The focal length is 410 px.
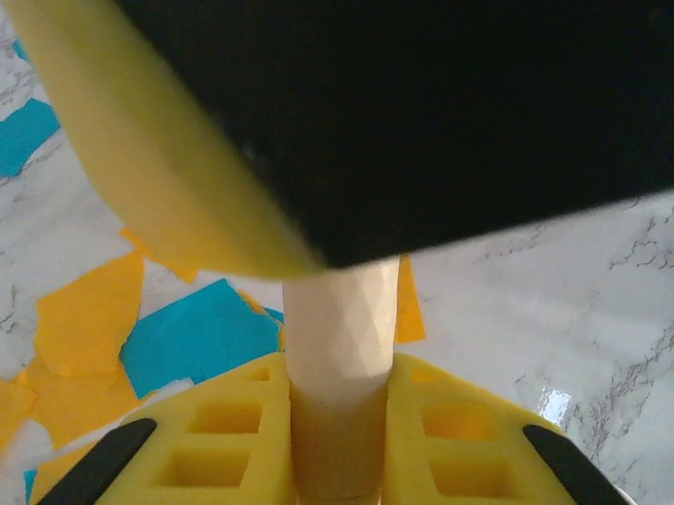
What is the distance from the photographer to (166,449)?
65 millimetres

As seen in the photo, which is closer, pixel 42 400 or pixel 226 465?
pixel 226 465

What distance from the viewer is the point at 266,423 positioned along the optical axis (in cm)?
6.9

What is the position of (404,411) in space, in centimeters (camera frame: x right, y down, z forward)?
(1.2, 2.9, 7.3)

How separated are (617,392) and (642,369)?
2.1 centimetres

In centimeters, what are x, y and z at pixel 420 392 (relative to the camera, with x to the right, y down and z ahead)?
(1.6, 2.7, 7.7)

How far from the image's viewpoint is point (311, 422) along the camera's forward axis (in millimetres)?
78

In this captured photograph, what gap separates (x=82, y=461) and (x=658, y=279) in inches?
11.82

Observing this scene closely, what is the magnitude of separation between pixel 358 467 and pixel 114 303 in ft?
0.718

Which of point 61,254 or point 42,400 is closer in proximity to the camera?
point 42,400

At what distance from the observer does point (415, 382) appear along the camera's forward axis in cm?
8.1

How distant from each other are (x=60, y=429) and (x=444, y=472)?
249 millimetres

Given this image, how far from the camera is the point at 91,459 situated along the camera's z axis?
6.2 centimetres

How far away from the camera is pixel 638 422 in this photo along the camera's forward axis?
224 millimetres

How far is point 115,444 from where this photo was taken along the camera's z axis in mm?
65

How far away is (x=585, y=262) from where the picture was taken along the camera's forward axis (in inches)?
9.96

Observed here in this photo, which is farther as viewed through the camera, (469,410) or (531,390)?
(531,390)

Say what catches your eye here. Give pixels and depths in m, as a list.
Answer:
- cream handle (342,326): 0.072 m
